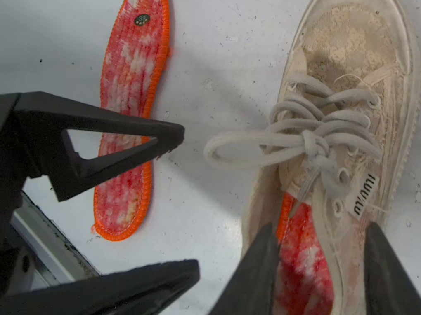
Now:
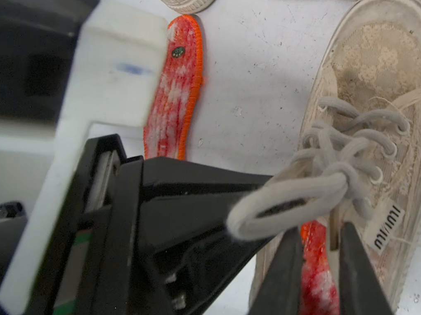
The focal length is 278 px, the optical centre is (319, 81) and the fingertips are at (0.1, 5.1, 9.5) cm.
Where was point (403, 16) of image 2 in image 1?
out of view
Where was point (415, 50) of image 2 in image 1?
[381, 29]
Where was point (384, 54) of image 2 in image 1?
[352, 35]
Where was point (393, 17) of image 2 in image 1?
out of view
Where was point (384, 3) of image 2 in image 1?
out of view
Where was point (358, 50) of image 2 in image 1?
[328, 32]
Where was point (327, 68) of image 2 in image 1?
[297, 51]
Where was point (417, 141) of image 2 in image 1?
[387, 113]
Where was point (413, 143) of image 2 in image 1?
[384, 116]
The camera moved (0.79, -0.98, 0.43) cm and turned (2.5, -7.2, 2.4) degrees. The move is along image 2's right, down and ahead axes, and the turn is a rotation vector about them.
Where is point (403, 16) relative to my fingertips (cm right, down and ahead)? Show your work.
In image 1: out of view, so can't triangulate
Depth ~ 18.8 cm
Right of the camera ~ 5.7 cm
Down from the camera ~ -4.1 cm
Offset = (right, down, depth) - fingertips = (5.7, -4.1, 18.8) - (0.1, 5.1, 9.5) = (5.6, -9.2, 9.3) cm
Between the fingers? no
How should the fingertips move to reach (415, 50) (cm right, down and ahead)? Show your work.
In image 1: (381, 29)
Lens distortion: small, but non-square pixels can throw off triangulation
Depth ~ 17.9 cm
Right of the camera = (x - centre x) * depth / focal length = (415 - 319) * 17.9 / 278 = 6.2 cm
Down from the camera = (y - centre y) * depth / focal length = (50 - 81) * 17.9 / 278 = -2.0 cm
Offset = (right, down, depth) - fingertips = (6.2, -2.0, 17.9) - (0.1, 5.1, 9.5) = (6.1, -7.1, 8.4) cm
Between the fingers? no
